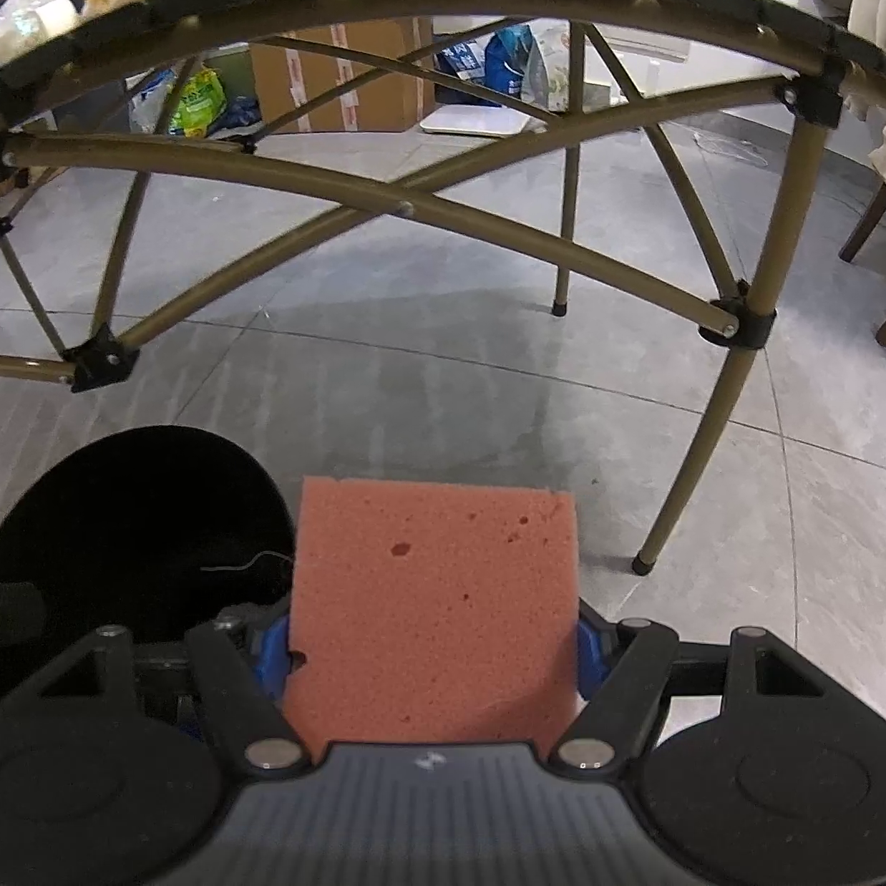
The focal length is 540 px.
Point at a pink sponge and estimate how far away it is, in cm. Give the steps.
Position in the image: (438, 600)
Edges: (291, 615), (574, 629)
Apparent size = √((574 - 291)² + (629 - 615)²) = 283 px
Physical size ≈ 6.2 cm
Depth = focal length · physical size / apparent size = 540 · 6.2 / 283 = 11.8 cm
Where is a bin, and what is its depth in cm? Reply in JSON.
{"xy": [130, 521], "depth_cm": 33.1}
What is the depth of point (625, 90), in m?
0.339
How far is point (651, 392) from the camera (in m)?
0.660
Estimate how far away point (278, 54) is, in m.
1.196
